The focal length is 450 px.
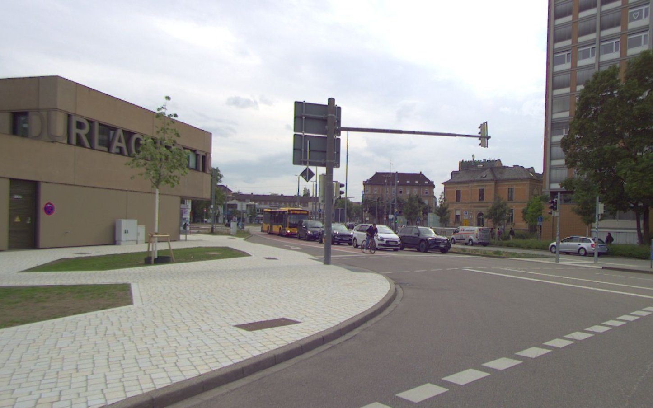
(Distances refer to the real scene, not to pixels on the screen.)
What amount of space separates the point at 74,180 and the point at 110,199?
2315 mm

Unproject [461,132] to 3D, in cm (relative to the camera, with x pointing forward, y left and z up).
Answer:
(1986, -606, 307)

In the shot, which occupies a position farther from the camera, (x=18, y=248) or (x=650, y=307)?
(x=18, y=248)

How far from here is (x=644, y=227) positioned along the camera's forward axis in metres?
40.5

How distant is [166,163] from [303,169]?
4918 millimetres

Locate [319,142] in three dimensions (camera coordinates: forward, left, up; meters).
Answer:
(17.64, 0.24, 2.30)

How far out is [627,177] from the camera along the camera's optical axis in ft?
115

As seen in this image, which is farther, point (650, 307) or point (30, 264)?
point (30, 264)

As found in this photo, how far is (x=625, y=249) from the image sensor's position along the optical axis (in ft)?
105

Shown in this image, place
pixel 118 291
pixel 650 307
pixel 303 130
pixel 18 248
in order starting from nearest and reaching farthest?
pixel 650 307
pixel 118 291
pixel 303 130
pixel 18 248

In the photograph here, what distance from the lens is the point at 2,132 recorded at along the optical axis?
18768 millimetres

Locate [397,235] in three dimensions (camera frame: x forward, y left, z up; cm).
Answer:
(2807, -453, -194)

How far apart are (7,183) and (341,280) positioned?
50.2ft

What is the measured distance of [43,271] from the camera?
43.7 ft

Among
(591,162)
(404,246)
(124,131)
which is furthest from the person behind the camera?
(591,162)

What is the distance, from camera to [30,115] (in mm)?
21527

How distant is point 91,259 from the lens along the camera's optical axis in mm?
17461

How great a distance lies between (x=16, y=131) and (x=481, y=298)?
73.5 feet

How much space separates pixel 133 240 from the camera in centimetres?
2502

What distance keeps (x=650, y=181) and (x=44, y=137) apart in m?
39.7

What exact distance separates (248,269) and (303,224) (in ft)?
91.1

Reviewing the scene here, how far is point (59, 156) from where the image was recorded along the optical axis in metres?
21.3

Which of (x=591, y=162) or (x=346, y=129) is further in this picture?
(x=591, y=162)
